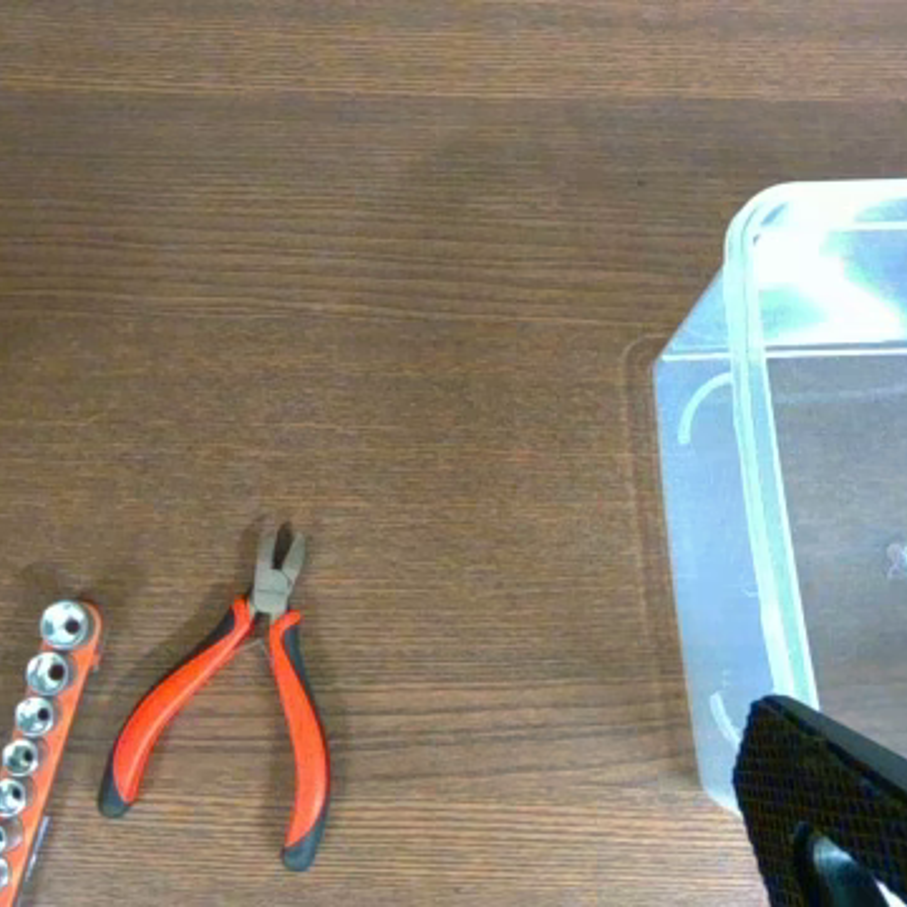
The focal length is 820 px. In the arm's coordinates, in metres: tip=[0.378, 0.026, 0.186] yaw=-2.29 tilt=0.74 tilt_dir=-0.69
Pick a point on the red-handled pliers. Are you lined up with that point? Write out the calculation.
Red-handled pliers: pixel (263, 605)
Spot straight below the gripper: (366, 712)
Gap right in the image ≈ -0.035 m
Gap up in the image ≈ 0.036 m
Image right, in the arm's axes = (cos(yaw), sin(yaw)) = (cos(-2.29), sin(-2.29)) = (-0.659, -0.752)
Image up, in the arm's axes = (-sin(yaw), cos(yaw)) = (0.752, -0.659)
Move = gap right × image right + gap up × image up = -0.035 × (-0.659, -0.752) + 0.036 × (0.752, -0.659) = (0.050, 0.003) m
Target = tip + move = (0.378, 0.026) + (0.050, 0.003) = (0.428, 0.029) m
Length of the move = √(0.050² + 0.003²) = 0.050 m
Lined up (within 0.02 m)? 0.050 ≥ 0.02, so no
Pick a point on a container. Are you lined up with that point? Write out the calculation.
Container: pixel (905, 374)
Spot straight below the gripper: (366, 712)
Gap right in the image ≈ 0.207 m
Gap up in the image ≈ 0.125 m
Image right, in the arm's axes = (cos(yaw), sin(yaw)) = (cos(-2.29), sin(-2.29)) = (-0.659, -0.752)
Image up, in the arm's axes = (-sin(yaw), cos(yaw)) = (0.752, -0.659)
Move = gap right × image right + gap up × image up = 0.207 × (-0.659, -0.752) + 0.125 × (0.752, -0.659) = (-0.042, -0.238) m
Target = tip + move = (0.378, 0.026) + (-0.042, -0.238) = (0.336, -0.212) m
Length of the move = √((-0.042)² + (-0.238)²) = 0.242 m
Lined up (within 0.02 m)? 0.242 ≥ 0.02, so no
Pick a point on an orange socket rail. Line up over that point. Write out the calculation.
Orange socket rail: pixel (61, 666)
Spot straight below the gripper: (366, 712)
Gap right in the image ≈ -0.101 m
Gap up in the image ≈ 0.014 m
Image right, in the arm's axes = (cos(yaw), sin(yaw)) = (cos(-2.29), sin(-2.29)) = (-0.659, -0.752)
Image up, in the arm's axes = (-sin(yaw), cos(yaw)) = (0.752, -0.659)
Move = gap right × image right + gap up × image up = -0.101 × (-0.659, -0.752) + 0.014 × (0.752, -0.659) = (0.077, 0.067) m
Target = tip + move = (0.378, 0.026) + (0.077, 0.067) = (0.455, 0.093) m
Length of the move = √(0.077² + 0.067²) = 0.102 m
Already lined up (within 0.02 m)? 0.102 ≥ 0.02, so no
